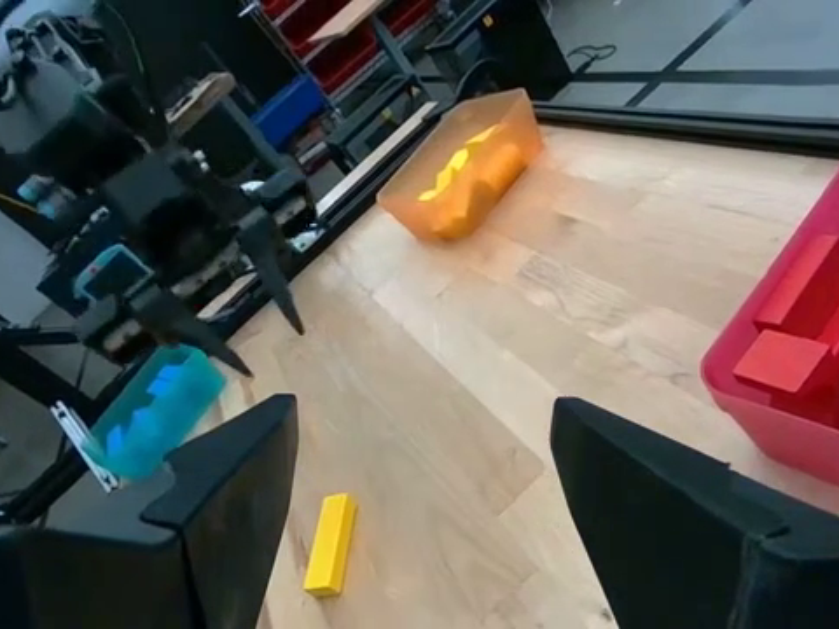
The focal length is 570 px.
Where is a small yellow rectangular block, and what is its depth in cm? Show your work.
Position in the image: (338, 505)
Opposite edges: (321, 597), (341, 495)
Span in the image = sqrt((341 - 321)^2 + (597 - 495)^2) = 104 px
Actual span ≈ 7.6 cm
Depth = focal length * actual span / span in the image = 570 * 7.6 / 104 = 41.7 cm
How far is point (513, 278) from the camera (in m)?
0.53
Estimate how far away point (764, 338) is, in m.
0.27
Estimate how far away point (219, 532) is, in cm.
6.5
